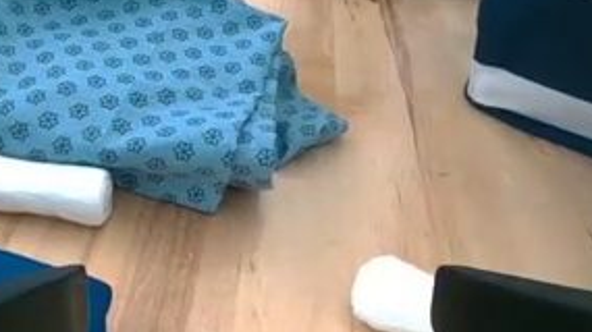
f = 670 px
Q: Estimate depth: the surface at column 466, row 65. Tell me briefly.
A: Maybe 19.8 inches.
Q: Say the depth of the surface at column 383, row 185. Tell me briefly.
A: Somewhere near 14.6 inches.
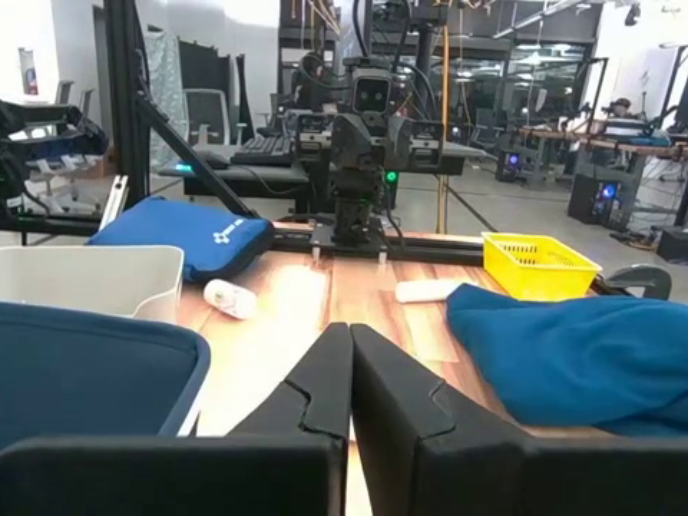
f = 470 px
Q: Estimate depth: the surface at column 478, row 351. Tell me briefly.
A: Maybe 17.9 inches.
Q: Say the depth of the surface at column 151, row 241. Tell me briefly.
A: Somewhere near 23.5 inches.
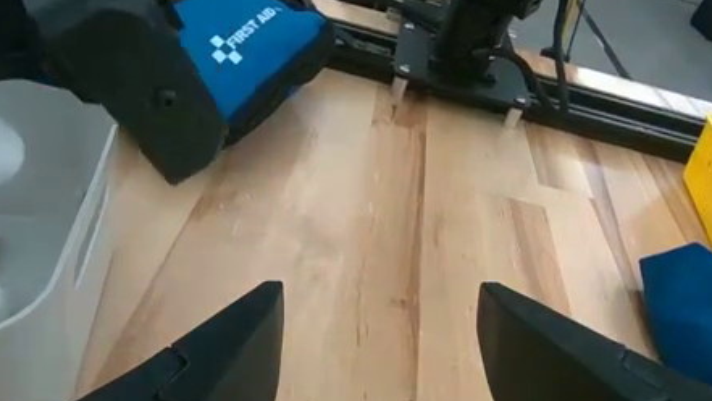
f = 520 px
Q: Estimate depth: the surface at column 294, row 159. Tell me briefly.
A: Maybe 14.2 inches.
Q: Say the depth of the surface at column 323, row 262. Tell me briefly.
A: Somewhere near 11.5 inches.
